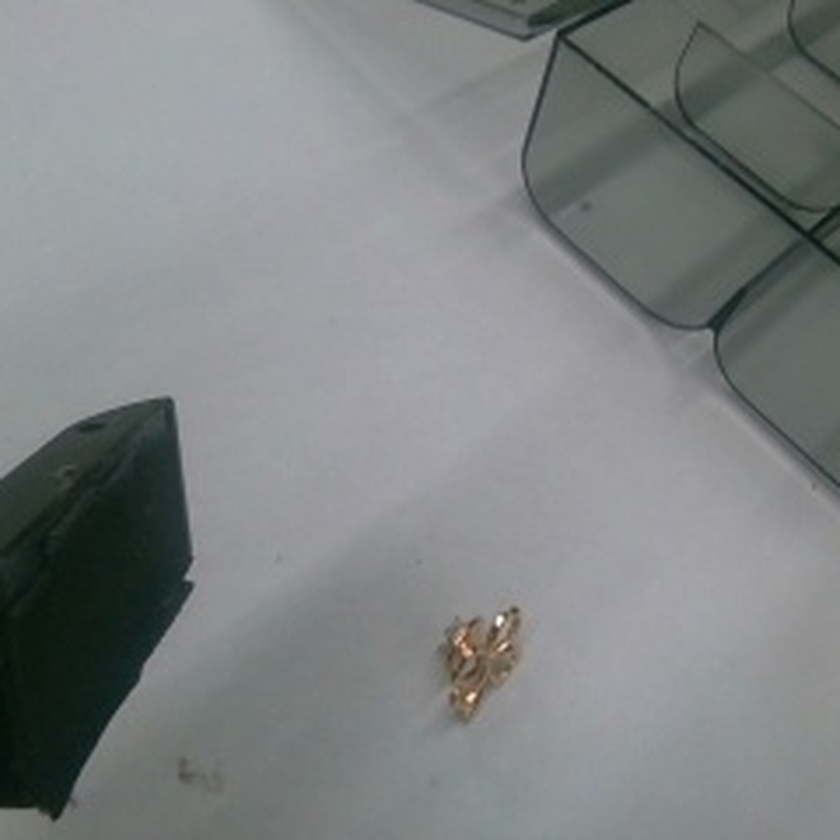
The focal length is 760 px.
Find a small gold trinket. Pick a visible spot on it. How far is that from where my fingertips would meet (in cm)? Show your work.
Where the fingertips would meet: pixel (512, 434), depth ≈ 11.2 cm
Small gold trinket: pixel (481, 663), depth ≈ 13.7 cm
Ahead = object depth − fingertip depth = 13.7 − 11.2 = 2.5 cm
Right of the fingertips ≈ -0.3 cm
Down from the fingertips ≈ 4.2 cm
Distance = √(ahead² + right² + down²) = √(2.5² + (-0.3)² + 4.2²) = 4.9 cm
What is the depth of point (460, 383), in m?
0.164
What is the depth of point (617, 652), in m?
0.143
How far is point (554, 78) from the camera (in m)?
0.157
